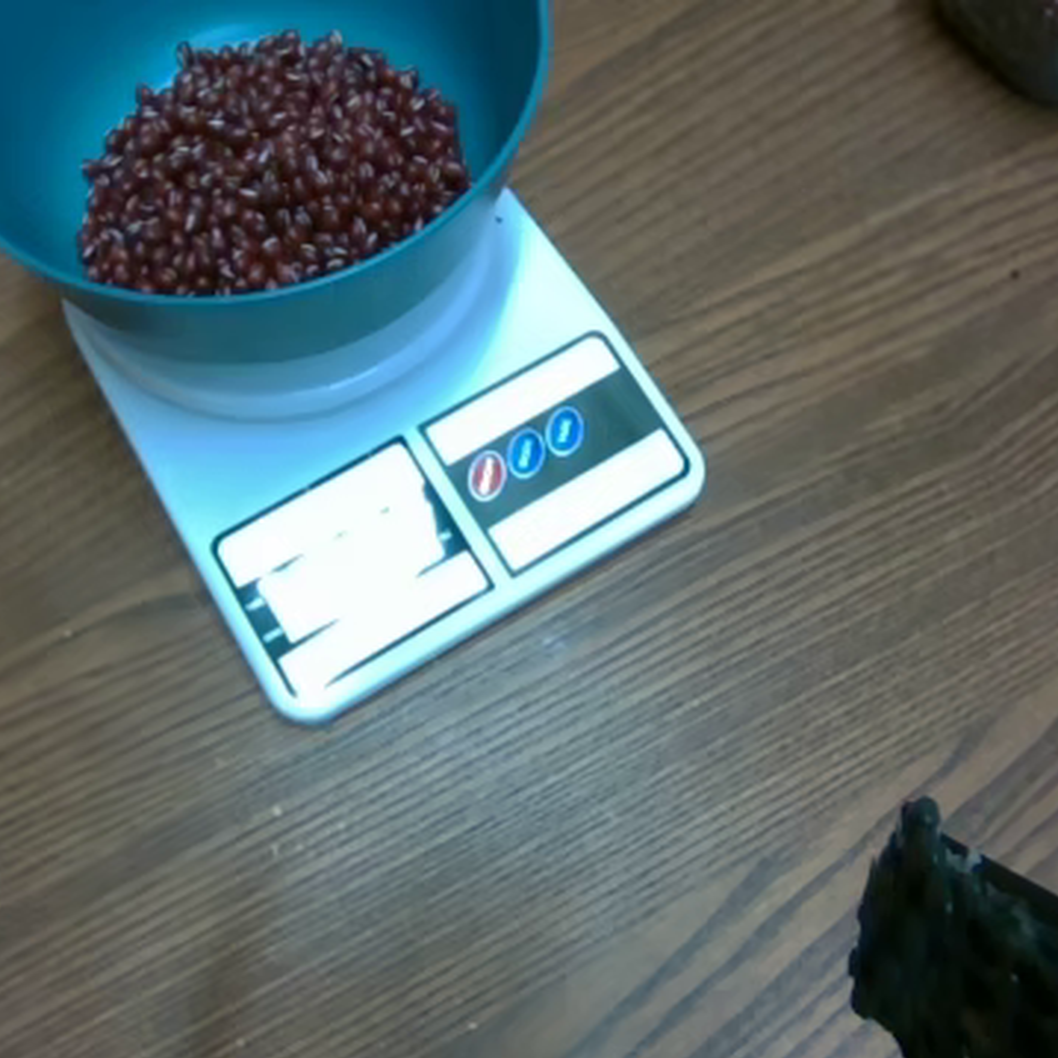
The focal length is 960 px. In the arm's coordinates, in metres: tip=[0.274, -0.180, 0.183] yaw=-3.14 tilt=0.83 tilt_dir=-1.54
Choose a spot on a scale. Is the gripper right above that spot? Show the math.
Scale: pixel (470, 505)
Where the gripper would land: (439, 898)
Error right in the picture ≈ 0.008 m
Error up in the picture ≈ 0.112 m
Picture right, in the arm's axes = (cos(yaw), sin(yaw)) = (cos(-3.14), sin(-3.14)) = (-1.000, -0.002)
Picture up, in the arm's axes = (-sin(yaw), cos(yaw)) = (0.002, -1.000)
Move = error right × picture right + error up × picture up = 0.008 × (-1.000, -0.002) + 0.112 × (0.002, -1.000) = (-0.008, -0.112) m
New position = tip + move = (0.274, -0.180) + (-0.008, -0.112) = (0.266, -0.292) m
Length of the move = √((-0.008)² + (-0.112)²) = 0.112 m
Lined up (within 0.02 m)? 0.112 ≥ 0.02, so no
